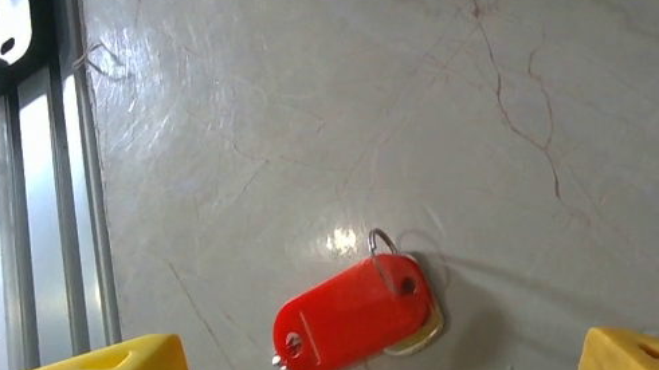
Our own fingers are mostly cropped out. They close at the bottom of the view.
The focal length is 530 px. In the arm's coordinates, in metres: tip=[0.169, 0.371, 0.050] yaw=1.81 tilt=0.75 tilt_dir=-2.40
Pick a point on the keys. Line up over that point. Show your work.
Keys: at (353, 317)
Where the gripper would land: (450, 333)
Offset right in the image ≈ -0.024 m
Offset up in the image ≈ 0.004 m
Image right, in the arm's axes = (cos(yaw), sin(yaw)) = (cos(1.81), sin(1.81)) = (-0.237, 0.972)
Image up, in the arm's axes = (-sin(yaw), cos(yaw)) = (-0.972, -0.237)
Move = offset right × image right + offset up × image up = -0.024 × (-0.237, 0.972) + 0.004 × (-0.972, -0.237) = (0.002, -0.024) m
Target = tip + move = (0.169, 0.371) + (0.002, -0.024) = (0.171, 0.347) m
Length of the move = √(0.002² + (-0.024)²) = 0.024 m
Lined up already (within 0.02 m)? 0.024 ≥ 0.02, so no
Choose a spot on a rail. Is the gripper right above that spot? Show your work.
Rail: at (44, 177)
Where the gripper would land: (450, 333)
Offset right in the image ≈ -0.171 m
Offset up in the image ≈ 0.053 m
Image right, in the arm's axes = (cos(yaw), sin(yaw)) = (cos(1.81), sin(1.81)) = (-0.237, 0.972)
Image up, in the arm's axes = (-sin(yaw), cos(yaw)) = (-0.972, -0.237)
Move = offset right × image right + offset up × image up = -0.171 × (-0.237, 0.972) + 0.053 × (-0.972, -0.237) = (-0.011, -0.179) m
Target = tip + move = (0.169, 0.371) + (-0.011, -0.179) = (0.158, 0.192) m
Length of the move = √((-0.011)² + (-0.179)²) = 0.179 m
Lined up (within 0.02 m)? 0.179 ≥ 0.02, so no
